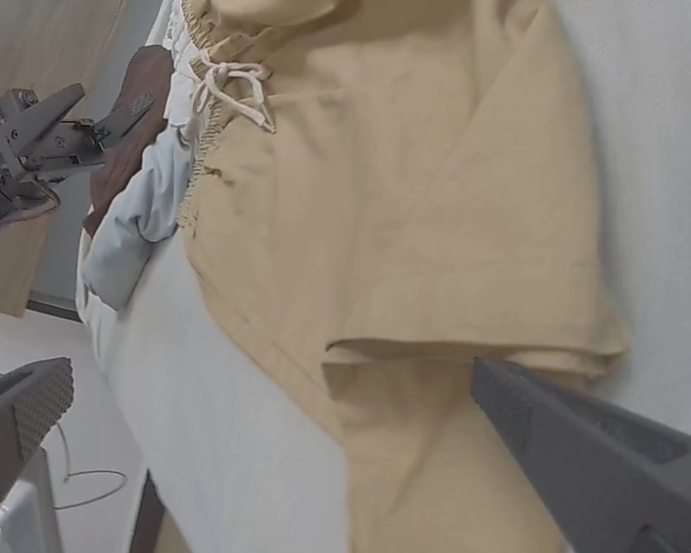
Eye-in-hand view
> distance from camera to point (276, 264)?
The depth is 26.6 centimetres.
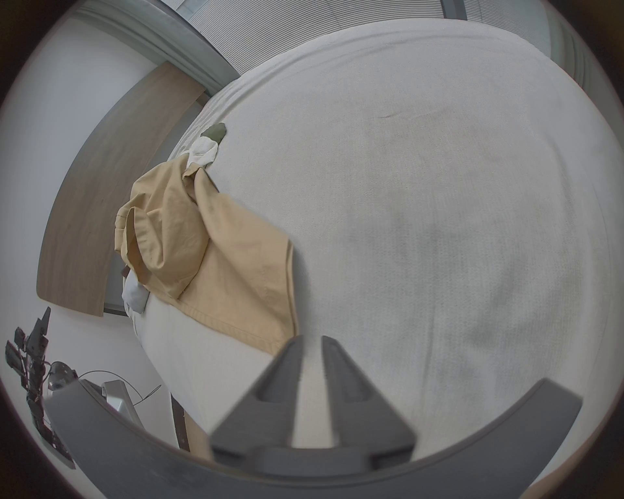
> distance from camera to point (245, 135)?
The depth is 28.2 centimetres.
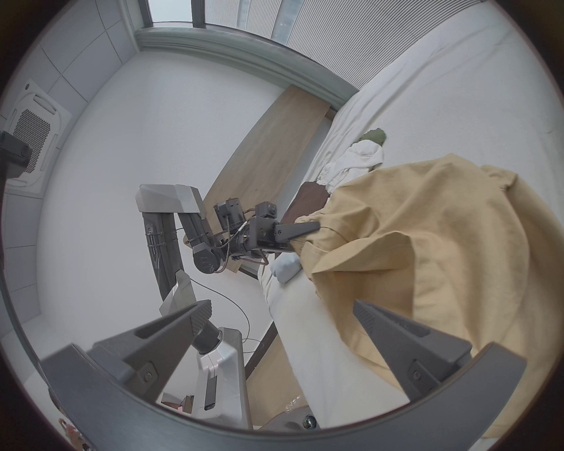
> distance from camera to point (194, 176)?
The depth is 88.9 centimetres.
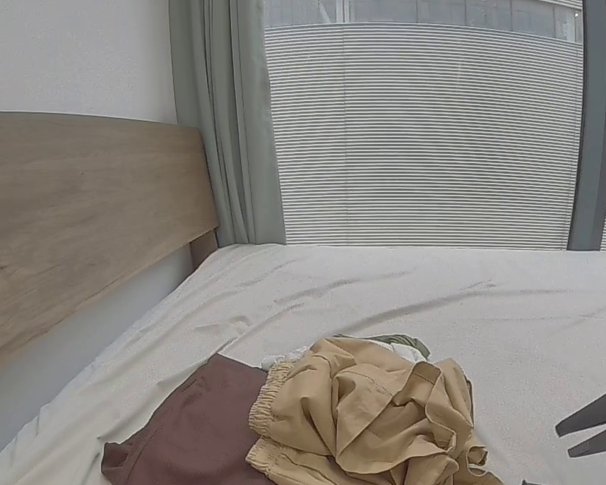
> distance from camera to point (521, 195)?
The depth is 144.0 centimetres.
